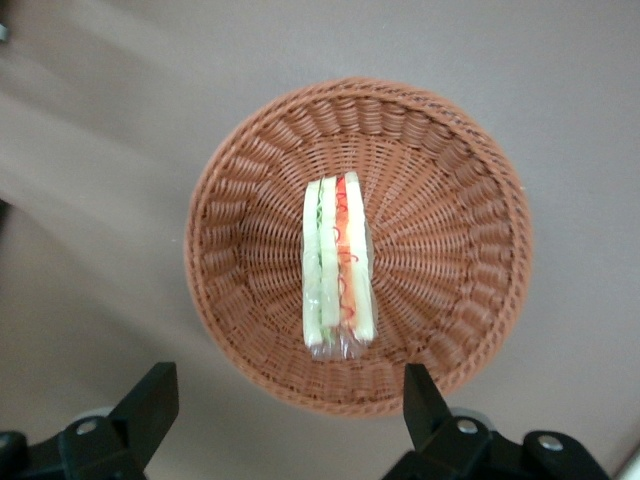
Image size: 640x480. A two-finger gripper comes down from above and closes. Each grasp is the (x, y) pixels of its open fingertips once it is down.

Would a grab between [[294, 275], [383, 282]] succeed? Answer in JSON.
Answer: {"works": true}

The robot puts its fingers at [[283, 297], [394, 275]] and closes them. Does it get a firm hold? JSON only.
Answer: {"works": true}

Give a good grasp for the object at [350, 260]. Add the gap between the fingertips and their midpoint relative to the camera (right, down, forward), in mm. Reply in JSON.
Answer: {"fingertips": [[289, 267], [384, 253]], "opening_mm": 74, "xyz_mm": [10, 12, 297]}

